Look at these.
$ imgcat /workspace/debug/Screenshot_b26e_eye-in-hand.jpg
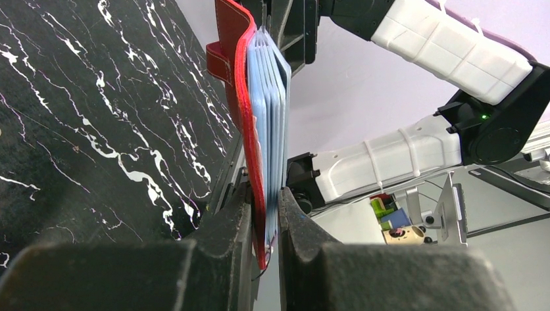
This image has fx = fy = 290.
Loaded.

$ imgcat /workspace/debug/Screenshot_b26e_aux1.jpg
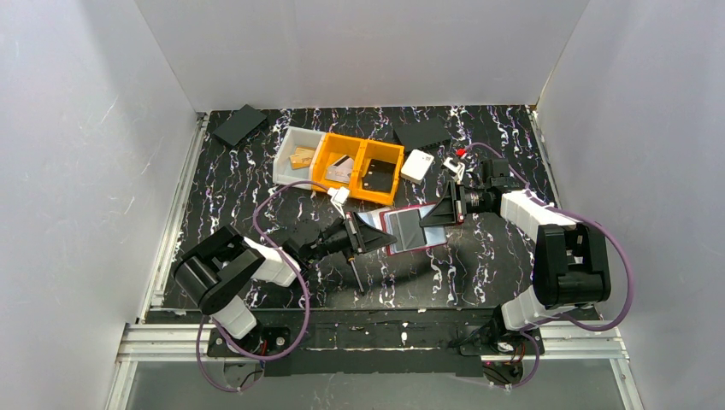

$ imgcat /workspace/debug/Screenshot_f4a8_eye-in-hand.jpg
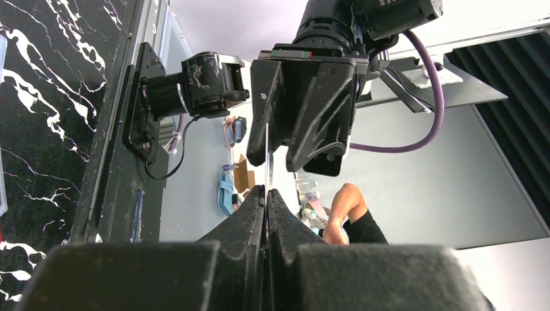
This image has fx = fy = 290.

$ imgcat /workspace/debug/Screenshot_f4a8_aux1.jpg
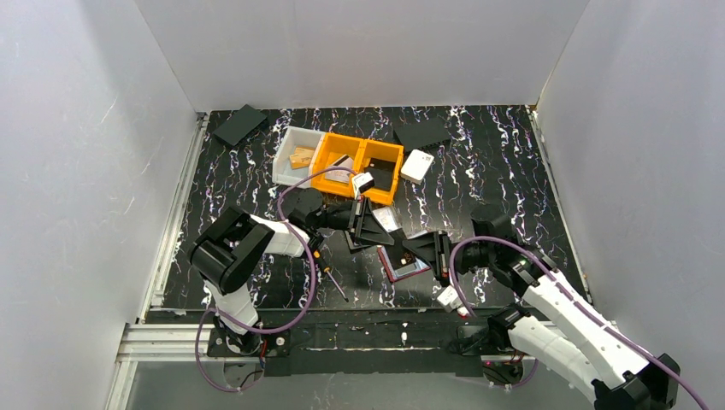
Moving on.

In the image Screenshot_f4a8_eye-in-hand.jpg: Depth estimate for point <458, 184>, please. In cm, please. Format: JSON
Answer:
{"estimate_cm": 270.4}
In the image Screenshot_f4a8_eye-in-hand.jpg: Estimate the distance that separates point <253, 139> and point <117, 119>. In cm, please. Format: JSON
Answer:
{"estimate_cm": 26.7}
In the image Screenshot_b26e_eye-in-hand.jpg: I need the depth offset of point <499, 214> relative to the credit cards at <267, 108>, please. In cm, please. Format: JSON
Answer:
{"estimate_cm": 262.6}
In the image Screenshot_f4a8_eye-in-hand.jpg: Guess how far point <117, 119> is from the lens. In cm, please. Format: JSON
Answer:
{"estimate_cm": 35.6}
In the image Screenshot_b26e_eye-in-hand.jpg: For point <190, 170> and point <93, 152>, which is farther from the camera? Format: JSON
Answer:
{"estimate": "point <190, 170>"}
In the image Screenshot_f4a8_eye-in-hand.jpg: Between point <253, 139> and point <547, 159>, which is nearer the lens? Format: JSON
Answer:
{"estimate": "point <253, 139>"}
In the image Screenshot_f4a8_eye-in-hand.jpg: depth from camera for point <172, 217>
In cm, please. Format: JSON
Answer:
{"estimate_cm": 45.5}
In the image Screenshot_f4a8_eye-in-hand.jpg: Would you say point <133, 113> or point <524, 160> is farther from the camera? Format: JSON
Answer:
{"estimate": "point <524, 160>"}
